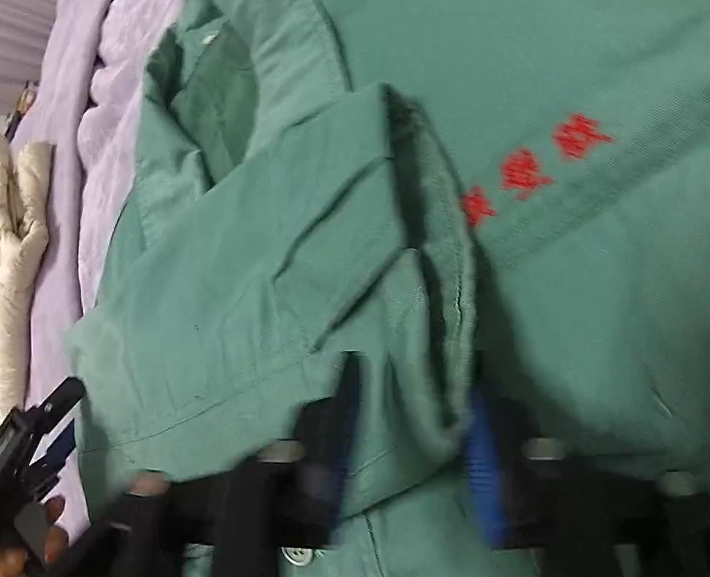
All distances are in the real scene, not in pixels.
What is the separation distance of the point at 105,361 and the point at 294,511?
271 mm

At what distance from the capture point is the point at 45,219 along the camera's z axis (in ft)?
1.506

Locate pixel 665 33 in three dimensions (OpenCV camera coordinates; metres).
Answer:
(0.083, -0.069, 0.085)

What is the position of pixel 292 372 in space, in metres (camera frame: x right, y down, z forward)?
(-0.024, 0.032, 0.166)

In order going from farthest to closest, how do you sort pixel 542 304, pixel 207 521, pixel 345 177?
pixel 345 177
pixel 542 304
pixel 207 521

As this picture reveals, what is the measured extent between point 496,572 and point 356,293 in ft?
0.329

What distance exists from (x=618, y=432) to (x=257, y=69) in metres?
0.222

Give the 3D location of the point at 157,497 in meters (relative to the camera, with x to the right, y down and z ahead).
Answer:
(-0.038, 0.040, 0.073)

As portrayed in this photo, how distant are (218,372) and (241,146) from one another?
11.1 cm

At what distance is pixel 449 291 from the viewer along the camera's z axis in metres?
0.127

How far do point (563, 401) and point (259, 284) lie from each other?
12.1 cm

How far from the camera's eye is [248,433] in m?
0.186

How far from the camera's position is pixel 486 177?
12.6cm

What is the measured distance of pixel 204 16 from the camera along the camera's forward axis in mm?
224

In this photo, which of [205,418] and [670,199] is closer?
[670,199]

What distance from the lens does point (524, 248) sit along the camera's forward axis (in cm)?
11.8

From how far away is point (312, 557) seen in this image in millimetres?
162

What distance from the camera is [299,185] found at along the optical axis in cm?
16.0

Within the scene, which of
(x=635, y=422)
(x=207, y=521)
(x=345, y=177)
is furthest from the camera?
(x=345, y=177)

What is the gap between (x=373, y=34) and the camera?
158 millimetres

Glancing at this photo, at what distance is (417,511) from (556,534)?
0.085 metres

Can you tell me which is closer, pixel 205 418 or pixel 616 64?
pixel 616 64

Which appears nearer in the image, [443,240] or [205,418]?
[443,240]
